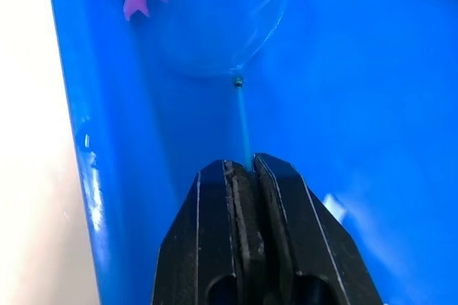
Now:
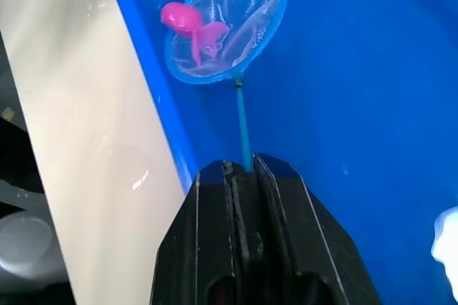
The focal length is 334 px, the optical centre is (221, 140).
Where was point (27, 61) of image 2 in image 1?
out of view
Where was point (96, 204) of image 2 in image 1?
out of view
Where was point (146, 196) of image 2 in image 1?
[41, 235]
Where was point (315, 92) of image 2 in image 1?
[317, 147]
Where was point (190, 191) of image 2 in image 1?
on the gripper
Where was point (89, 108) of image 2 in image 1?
out of view
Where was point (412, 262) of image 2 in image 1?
out of view
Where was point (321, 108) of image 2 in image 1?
[321, 172]
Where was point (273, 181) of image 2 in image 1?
on the gripper
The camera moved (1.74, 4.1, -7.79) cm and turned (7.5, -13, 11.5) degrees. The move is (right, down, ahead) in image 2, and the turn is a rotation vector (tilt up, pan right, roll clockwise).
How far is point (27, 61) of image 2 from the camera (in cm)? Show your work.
Match in image 1: out of view, so can't triangulate
Depth by eye: about 36.0 cm
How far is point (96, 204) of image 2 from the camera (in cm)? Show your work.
Match in image 1: out of view, so can't triangulate
Depth by eye: about 26.6 cm
